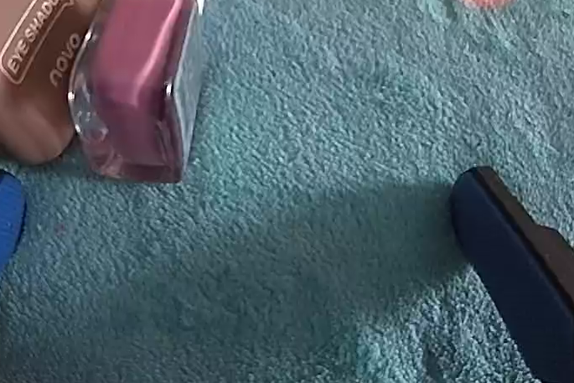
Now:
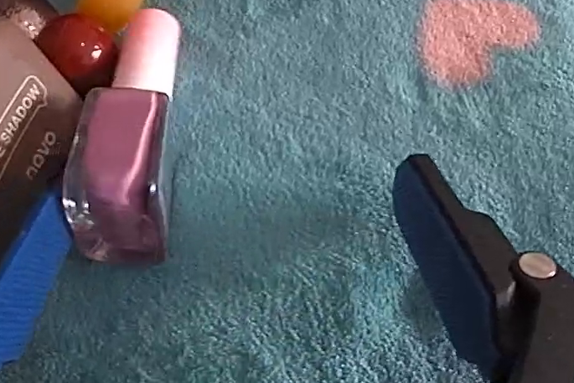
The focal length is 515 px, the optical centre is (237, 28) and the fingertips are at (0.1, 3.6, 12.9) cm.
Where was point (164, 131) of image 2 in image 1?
[187, 31]
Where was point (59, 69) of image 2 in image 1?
out of view
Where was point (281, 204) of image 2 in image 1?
[321, 114]
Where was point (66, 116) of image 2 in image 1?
[88, 18]
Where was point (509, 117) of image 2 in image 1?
[536, 40]
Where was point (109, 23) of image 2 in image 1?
out of view
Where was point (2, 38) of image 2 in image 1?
out of view
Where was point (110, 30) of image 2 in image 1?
out of view
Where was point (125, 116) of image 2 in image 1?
[146, 14]
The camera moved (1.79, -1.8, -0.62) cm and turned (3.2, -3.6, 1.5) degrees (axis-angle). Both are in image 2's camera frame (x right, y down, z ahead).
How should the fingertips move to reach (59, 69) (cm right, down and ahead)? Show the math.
Same point in image 1: out of view, so can't triangulate
Depth by eye ≈ 14.5 cm
Right of the camera ≈ -5.2 cm
Down from the camera ≈ 1.2 cm
From the fingertips = (right, down, depth) - fingertips = (-5.2, 1.2, 14.5) - (0.1, 3.6, 12.9) = (-5.3, -2.4, 1.6) cm
Between the fingers? no
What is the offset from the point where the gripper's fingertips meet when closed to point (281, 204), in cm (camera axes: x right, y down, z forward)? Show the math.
Same point in image 1: (321, 114)
Lens distortion: small
Without the rotation = (321, 114) rotated by (-3.2, 3.6, -1.5) degrees = (358, 142)
Disparity in x = 358 - 281 = 77 px
Pixels from centre = 358 - 237 = 121 px
Depth = (focal length × move right - pixels from centre × move ahead) / disparity = (515 × 1.79 - 121 × (-0.62)) / 77 = (921.85 - (-75.02)) / 77 = 996.87 / 77 = 12.9 cm
Right of the camera ≈ 1.2 cm
Down from the camera ≈ 4.6 cm
From the fingertips = (right, down, depth) - fingertips = (1.2, 4.6, 12.9) - (0.1, 3.6, 12.9) = (1.1, 1.0, 0.0) cm
Between the fingers? yes
